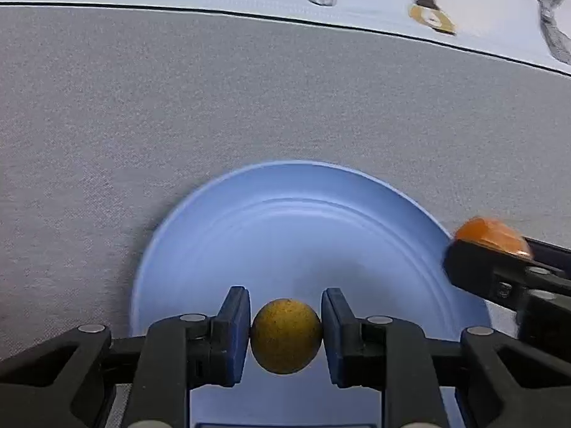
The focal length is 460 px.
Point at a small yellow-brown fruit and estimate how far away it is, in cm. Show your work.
Location: (287, 337)
Endpoints: (286, 298), (286, 374)
Apparent size = 374 - 298 = 76 px
Physical size ≈ 2.3 cm
Distance from the camera = focal length · physical size / apparent size = 460 · 2.3 / 76 = 13.9 cm
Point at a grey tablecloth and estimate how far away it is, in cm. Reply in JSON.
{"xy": [239, 94], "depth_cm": 32.6}
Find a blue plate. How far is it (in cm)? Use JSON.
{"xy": [302, 219], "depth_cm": 27.1}
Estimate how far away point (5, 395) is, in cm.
6.1
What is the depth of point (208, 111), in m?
0.31
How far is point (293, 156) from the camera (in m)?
0.31
